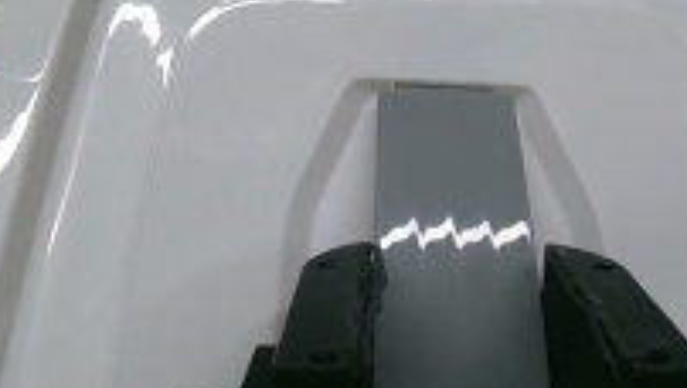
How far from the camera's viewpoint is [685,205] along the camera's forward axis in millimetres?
123

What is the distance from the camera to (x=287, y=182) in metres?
0.12

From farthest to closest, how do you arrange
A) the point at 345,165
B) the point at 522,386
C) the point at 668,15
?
1. the point at 668,15
2. the point at 345,165
3. the point at 522,386

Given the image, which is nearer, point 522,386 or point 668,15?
point 522,386

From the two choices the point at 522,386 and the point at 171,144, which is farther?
the point at 171,144

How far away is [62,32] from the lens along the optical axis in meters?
0.13

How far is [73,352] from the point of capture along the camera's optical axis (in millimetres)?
104

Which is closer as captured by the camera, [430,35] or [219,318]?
[219,318]

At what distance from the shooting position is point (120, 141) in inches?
5.05

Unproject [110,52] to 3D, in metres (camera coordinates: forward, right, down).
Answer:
(0.139, -0.041, -0.025)

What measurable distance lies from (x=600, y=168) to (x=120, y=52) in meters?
0.09

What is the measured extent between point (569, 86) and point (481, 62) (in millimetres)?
17

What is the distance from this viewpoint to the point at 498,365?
0.09 meters

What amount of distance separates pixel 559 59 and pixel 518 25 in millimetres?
11

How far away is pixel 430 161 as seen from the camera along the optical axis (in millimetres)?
113

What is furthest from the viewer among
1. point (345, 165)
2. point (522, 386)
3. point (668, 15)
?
point (668, 15)

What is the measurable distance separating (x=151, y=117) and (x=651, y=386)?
94 mm

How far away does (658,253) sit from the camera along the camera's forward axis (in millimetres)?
117

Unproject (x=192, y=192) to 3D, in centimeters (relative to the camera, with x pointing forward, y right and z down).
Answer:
(12.3, -2.4, 0.0)

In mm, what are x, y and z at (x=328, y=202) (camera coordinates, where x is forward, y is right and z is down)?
(121, -2, 2)

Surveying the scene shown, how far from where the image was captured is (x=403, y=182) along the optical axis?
110 mm

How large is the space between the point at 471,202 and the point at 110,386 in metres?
0.06

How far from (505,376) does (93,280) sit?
0.201ft
